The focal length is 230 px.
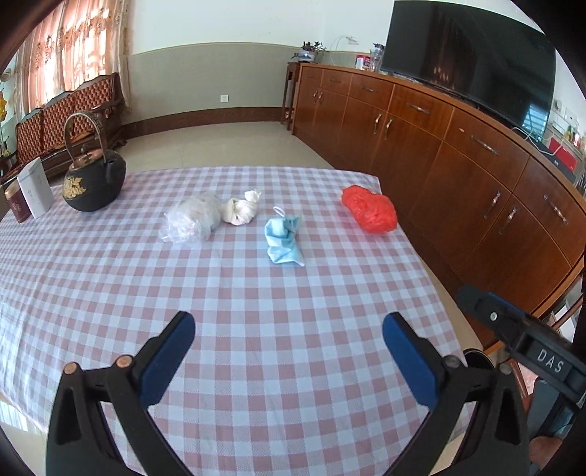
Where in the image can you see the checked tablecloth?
[256, 311]

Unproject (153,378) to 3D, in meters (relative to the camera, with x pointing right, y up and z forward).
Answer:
(-0.049, -0.047, 0.061)

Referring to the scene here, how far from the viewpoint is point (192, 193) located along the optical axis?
14.34 inches

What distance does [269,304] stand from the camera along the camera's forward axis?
23.3 centimetres

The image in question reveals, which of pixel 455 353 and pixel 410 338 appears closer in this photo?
pixel 410 338

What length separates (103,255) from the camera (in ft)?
0.809

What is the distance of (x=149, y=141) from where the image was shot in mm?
1768

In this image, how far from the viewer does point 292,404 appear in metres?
0.162

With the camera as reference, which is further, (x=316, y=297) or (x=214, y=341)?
(x=316, y=297)

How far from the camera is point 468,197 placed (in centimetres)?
67.2

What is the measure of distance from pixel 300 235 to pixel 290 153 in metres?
1.559

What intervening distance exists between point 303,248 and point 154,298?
19.7 cm

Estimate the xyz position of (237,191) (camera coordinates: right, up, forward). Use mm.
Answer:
(-86, 102, 378)

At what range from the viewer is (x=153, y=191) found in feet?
1.191

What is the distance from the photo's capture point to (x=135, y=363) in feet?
0.200

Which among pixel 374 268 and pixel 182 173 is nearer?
pixel 374 268

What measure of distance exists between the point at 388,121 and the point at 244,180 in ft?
3.272

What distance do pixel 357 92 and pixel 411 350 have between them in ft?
4.881
